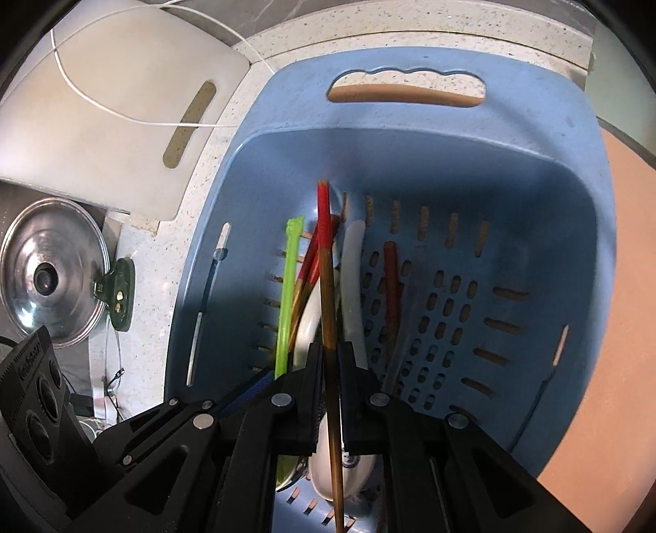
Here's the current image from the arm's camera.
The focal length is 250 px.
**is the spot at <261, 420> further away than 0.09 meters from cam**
No.

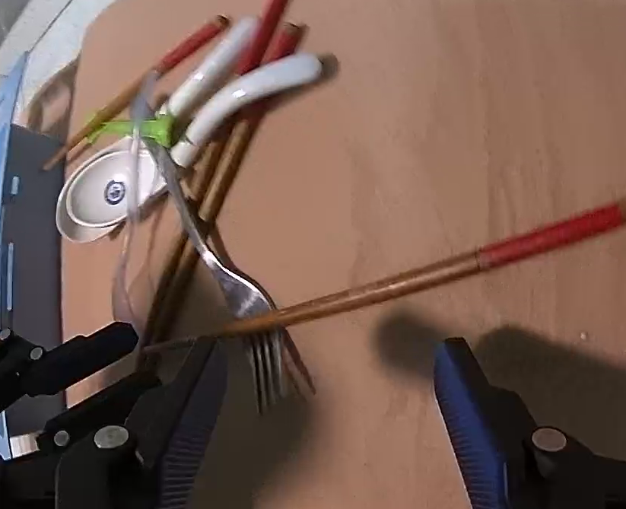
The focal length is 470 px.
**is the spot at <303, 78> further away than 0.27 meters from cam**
No.

